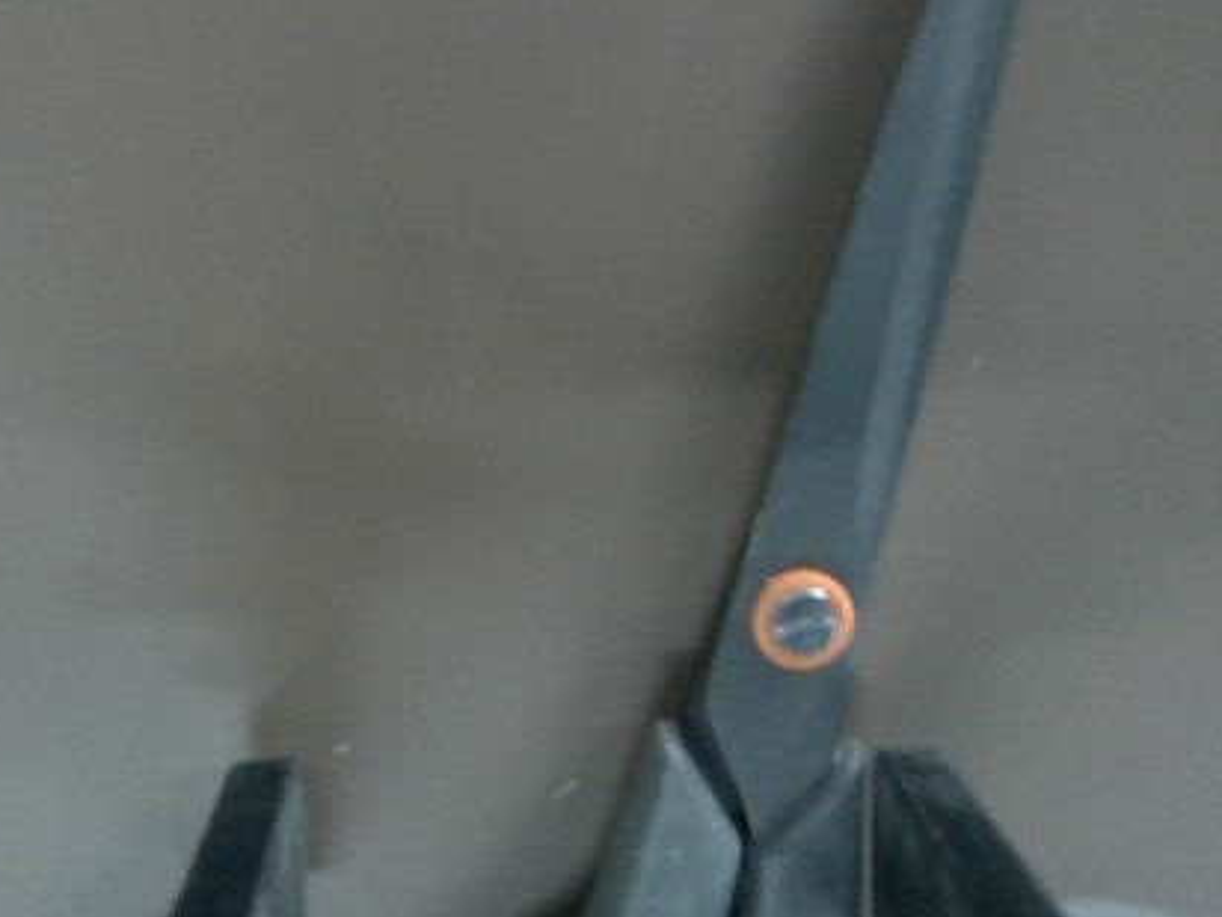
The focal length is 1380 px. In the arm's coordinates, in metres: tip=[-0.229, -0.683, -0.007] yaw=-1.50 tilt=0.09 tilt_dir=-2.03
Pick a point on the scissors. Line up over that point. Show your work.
Scissors: pixel (831, 595)
Where the gripper would land: (583, 824)
Gap right in the picture ≈ 0.025 m
Gap up in the picture ≈ 0.031 m
Picture right, in the arm's axes = (cos(yaw), sin(yaw)) = (cos(-1.50), sin(-1.50)) = (0.071, -0.997)
Picture up, in the arm's axes = (-sin(yaw), cos(yaw)) = (0.997, 0.071)
Move = gap right × picture right + gap up × picture up = 0.025 × (0.071, -0.997) + 0.031 × (0.997, 0.071) = (0.033, -0.023) m
New position = tip + move = (-0.229, -0.683) + (0.033, -0.023) = (-0.196, -0.706) m
Distance to move = √(0.033² + (-0.023)²) = 0.040 m
Lined up before the move (within 0.02 m)? 0.040 ≥ 0.02, so no
